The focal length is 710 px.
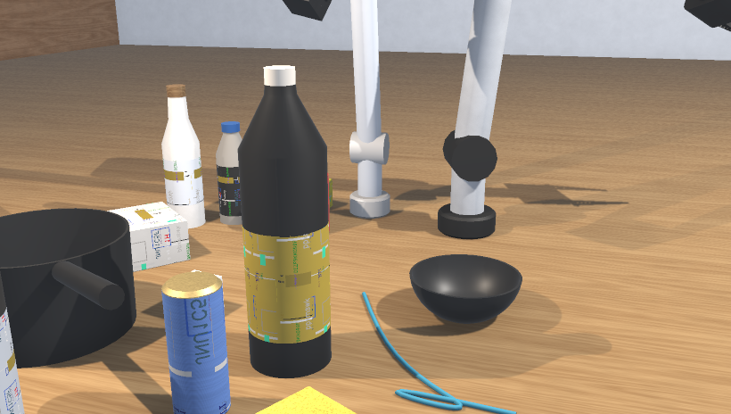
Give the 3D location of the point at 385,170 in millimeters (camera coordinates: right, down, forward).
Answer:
(43, -77, 1529)

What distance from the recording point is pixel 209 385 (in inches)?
25.44

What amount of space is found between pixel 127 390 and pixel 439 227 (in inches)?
22.99

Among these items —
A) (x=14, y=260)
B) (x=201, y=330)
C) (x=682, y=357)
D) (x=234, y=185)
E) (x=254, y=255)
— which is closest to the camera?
(x=201, y=330)

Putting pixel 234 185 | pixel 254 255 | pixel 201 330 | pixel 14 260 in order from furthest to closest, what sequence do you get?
pixel 234 185 > pixel 14 260 > pixel 254 255 > pixel 201 330

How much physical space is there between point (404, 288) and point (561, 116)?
1346mm

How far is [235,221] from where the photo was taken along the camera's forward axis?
47.02 inches

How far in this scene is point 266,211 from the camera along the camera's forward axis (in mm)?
682

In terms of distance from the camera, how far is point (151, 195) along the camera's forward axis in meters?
1.36

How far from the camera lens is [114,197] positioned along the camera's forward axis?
4.428 feet

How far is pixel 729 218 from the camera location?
1217 mm

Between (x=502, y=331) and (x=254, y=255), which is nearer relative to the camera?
(x=254, y=255)

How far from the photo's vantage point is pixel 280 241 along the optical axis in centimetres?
68.9

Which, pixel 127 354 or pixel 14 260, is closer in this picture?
pixel 127 354

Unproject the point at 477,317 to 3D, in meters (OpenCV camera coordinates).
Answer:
(0.128, 0.126, 0.818)

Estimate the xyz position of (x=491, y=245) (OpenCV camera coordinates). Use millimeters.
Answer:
(194, 60, 1097)

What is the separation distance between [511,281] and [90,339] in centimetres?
49.3

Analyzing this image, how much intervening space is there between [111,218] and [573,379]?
0.57 meters

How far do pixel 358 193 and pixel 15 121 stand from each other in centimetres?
133.4

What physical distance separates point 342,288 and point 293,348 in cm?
22.9

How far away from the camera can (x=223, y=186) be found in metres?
1.18

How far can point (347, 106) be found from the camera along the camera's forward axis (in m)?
2.30
